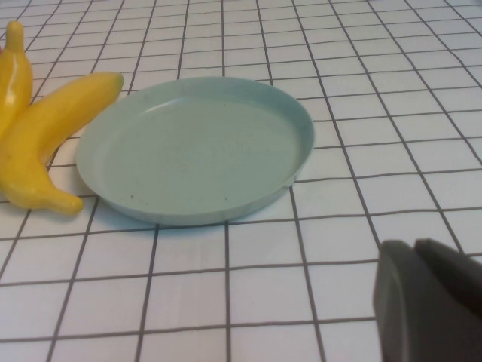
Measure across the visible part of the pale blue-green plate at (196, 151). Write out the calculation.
Real size ≈ 18.0 cm
Edges: (77, 151), (310, 151)
Size in pixels = 310 - 77 = 233 px
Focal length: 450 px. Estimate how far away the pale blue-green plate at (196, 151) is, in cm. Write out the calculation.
Depth = focal length × real size / size in pixels = 450 × 18.0 / 233 = 34.8 cm
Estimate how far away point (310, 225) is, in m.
0.31
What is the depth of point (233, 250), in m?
0.29
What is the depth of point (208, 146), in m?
0.37
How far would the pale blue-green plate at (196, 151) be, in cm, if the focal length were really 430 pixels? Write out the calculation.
Depth = focal length × real size / size in pixels = 430 × 18.0 / 233 = 33.2 cm
